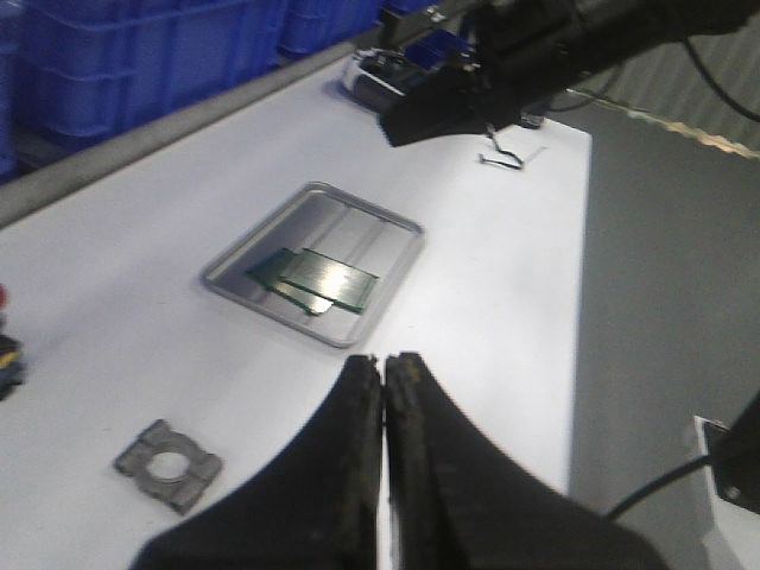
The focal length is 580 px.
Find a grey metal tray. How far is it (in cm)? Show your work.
Position in the image: (325, 220)
Edge pixels: (253, 229), (393, 293)
Size in pixels = √((393 − 253)² + (293 − 229)²) = 154 px
True size ≈ 15.2 cm
Distance = focal length × true size ÷ size in pixels = 580 × 15.2 ÷ 154 = 57.2 cm
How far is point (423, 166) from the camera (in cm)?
81.8
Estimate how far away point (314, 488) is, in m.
0.07
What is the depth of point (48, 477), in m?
0.33
